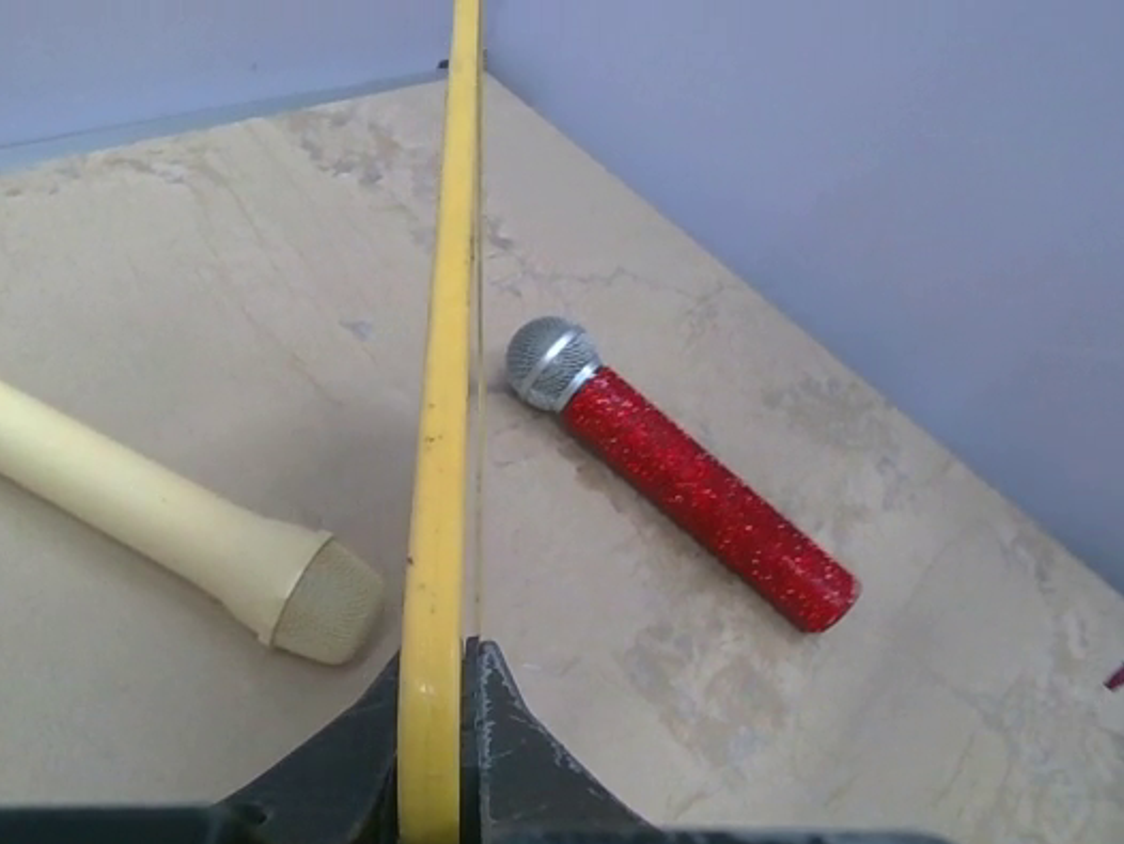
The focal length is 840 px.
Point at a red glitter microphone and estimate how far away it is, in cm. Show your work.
Location: (556, 372)
Opposite edges: (518, 332), (834, 622)
Apparent size = √((834 − 518)² + (622 − 332)²) = 429 px
Physical size ≈ 22.8 cm
Depth = focal length × physical size ÷ apparent size = 840 × 22.8 ÷ 429 = 44.6 cm
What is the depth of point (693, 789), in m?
0.37
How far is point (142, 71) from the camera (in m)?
0.50
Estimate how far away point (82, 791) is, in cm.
28.0
